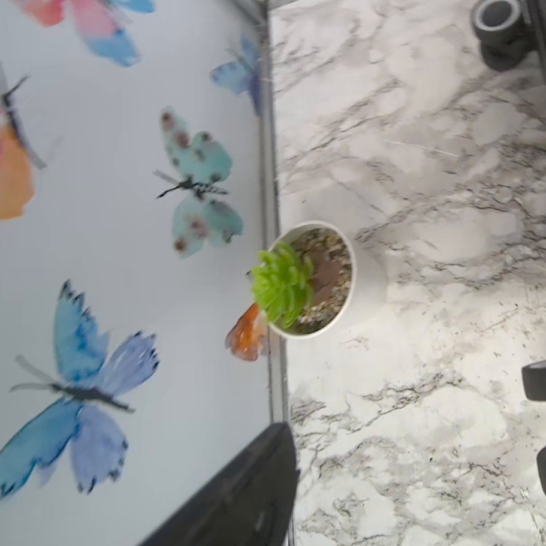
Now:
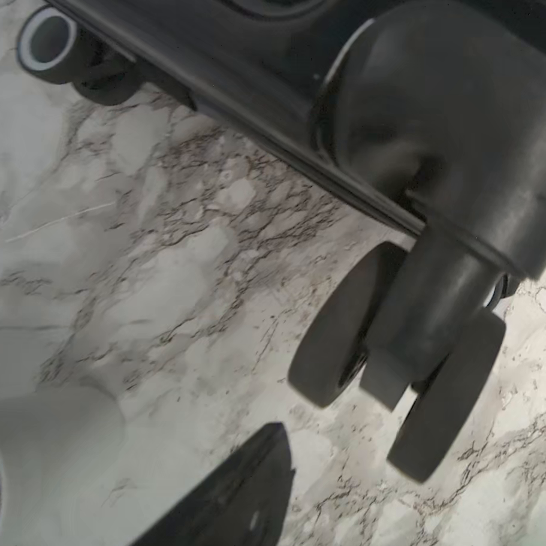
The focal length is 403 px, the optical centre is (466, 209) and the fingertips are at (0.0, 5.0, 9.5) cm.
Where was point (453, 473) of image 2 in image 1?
out of view
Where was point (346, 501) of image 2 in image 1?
[492, 479]
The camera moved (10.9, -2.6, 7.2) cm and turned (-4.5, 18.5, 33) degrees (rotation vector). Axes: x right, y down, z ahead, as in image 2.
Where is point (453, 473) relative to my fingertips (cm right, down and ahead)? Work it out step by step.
In image 1: out of view, so can't triangulate
Depth ≈ 30.0 cm
Right of the camera ≈ -1.0 cm
Down from the camera ≈ 18.3 cm
From the fingertips = (right, down, depth) − fingertips = (-1.0, 18.3, 30.0) − (0.0, 5.0, 9.5) = (-1.0, 13.3, 20.5) cm
Between the fingers? no
